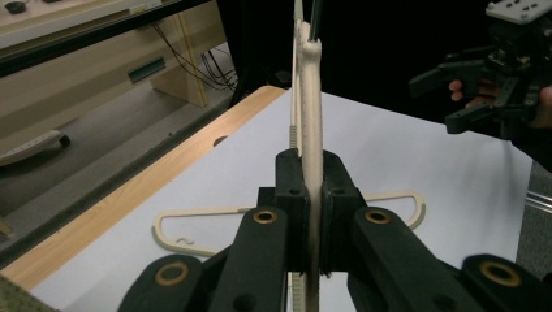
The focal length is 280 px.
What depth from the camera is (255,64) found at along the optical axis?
4.876 feet

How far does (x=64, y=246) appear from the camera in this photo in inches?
17.64

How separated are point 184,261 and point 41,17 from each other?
146.3 centimetres

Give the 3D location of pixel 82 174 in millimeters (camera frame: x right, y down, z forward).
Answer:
(-1029, 98, 1489)

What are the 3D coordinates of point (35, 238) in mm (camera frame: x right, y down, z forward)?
(-1070, 366, 1247)

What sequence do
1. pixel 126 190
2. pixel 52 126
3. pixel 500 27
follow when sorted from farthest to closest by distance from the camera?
pixel 52 126, pixel 126 190, pixel 500 27

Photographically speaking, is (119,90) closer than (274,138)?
No

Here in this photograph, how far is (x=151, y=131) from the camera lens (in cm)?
172.0

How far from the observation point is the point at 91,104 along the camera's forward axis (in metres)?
1.339

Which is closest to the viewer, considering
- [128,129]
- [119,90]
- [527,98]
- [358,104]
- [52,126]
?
[527,98]

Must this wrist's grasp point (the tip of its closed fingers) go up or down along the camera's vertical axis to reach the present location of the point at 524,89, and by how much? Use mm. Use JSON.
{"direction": "up", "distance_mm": 77}

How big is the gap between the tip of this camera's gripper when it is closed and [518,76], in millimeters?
310

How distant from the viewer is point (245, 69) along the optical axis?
152.8 cm

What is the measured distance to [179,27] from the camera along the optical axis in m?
1.541

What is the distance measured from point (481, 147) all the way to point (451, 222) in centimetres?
19.0

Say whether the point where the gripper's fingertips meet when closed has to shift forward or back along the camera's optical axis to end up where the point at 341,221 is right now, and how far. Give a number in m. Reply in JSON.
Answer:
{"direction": "back", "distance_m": 0.036}

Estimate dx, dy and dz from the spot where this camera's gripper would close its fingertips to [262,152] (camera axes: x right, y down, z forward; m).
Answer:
(-0.037, -0.014, 0.431)

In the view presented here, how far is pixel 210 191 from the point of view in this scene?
0.483 meters

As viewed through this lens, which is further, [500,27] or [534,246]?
[534,246]

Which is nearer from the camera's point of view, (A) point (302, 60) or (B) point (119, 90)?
(A) point (302, 60)

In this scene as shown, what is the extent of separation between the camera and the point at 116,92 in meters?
1.411

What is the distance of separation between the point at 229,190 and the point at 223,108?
4.716 feet

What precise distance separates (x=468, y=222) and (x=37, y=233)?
160.6 centimetres

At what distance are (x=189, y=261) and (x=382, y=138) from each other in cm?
53.7

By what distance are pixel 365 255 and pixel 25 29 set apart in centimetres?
144.5

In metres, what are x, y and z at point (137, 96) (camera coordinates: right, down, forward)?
(-1.020, -0.437, 2.064)

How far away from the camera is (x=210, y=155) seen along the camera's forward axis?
1.815ft
